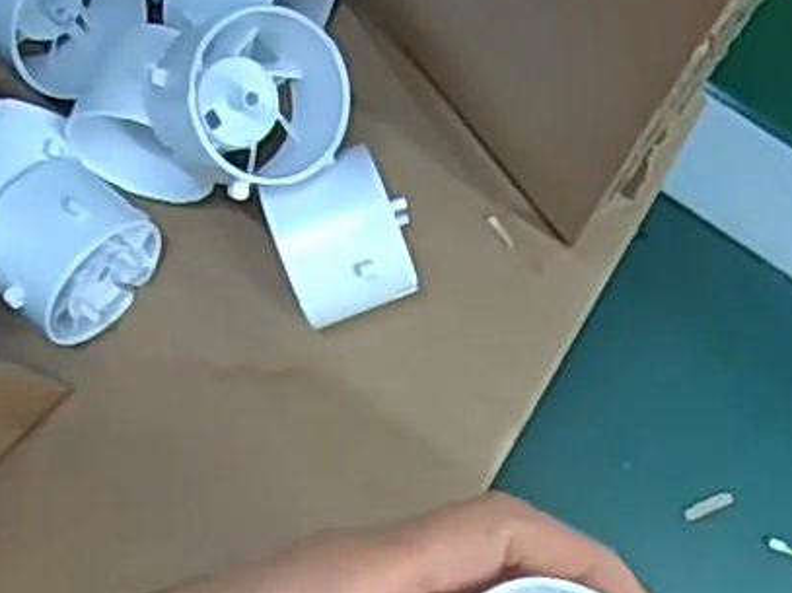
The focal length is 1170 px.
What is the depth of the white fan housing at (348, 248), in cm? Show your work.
Edge pixels: (342, 150), (401, 299)
Actual size ~ 4.9 cm
Size in the image = sqrt((401 - 342)**2 + (299 - 150)**2) = 160 px
Depth = focal length * actual size / size in the image = 1170 * 4.9 / 160 = 35.8 cm
